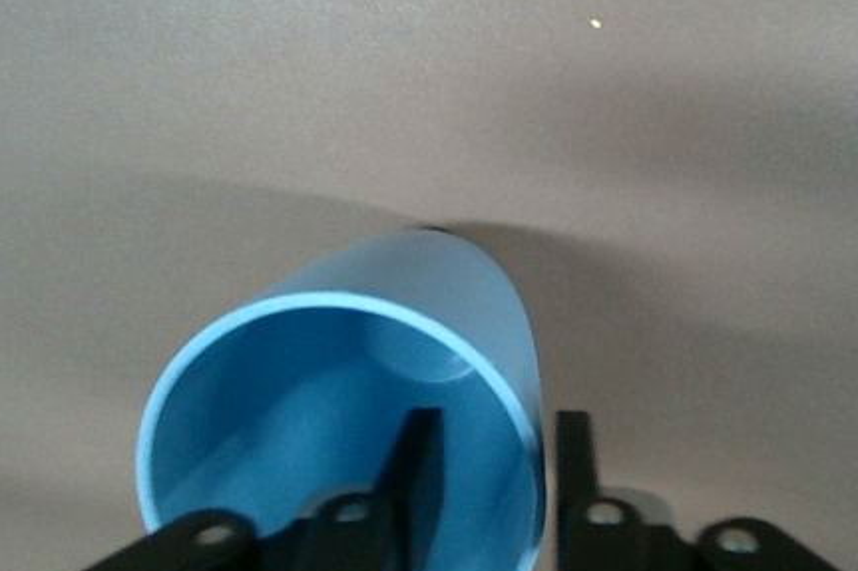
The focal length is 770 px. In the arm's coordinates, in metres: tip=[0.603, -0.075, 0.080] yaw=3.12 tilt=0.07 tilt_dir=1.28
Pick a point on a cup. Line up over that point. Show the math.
Cup: pixel (351, 426)
Where the gripper would land: (500, 464)
Offset right in the picture ≈ -0.046 m
Offset up in the picture ≈ -0.010 m, after correcting for the viewing angle (in raw pixels, the point is above the landing spot)
Picture right, in the arm's axes = (cos(yaw), sin(yaw)) = (cos(3.12), sin(3.12)) = (-1.000, 0.022)
Picture up, in the arm's axes = (-sin(yaw), cos(yaw)) = (-0.022, -1.000)
Move = offset right × picture right + offset up × picture up = -0.046 × (-1.000, 0.022) + (-0.010) × (-0.022, -1.000) = (0.046, 0.009) m
Goal = tip + move = (0.603, -0.075) + (0.046, 0.009) = (0.649, -0.066) m
Length of the move = √(0.046² + 0.009²) = 0.047 m
Lined up before the move (within 0.02 m)? 0.047 ≥ 0.02, so no
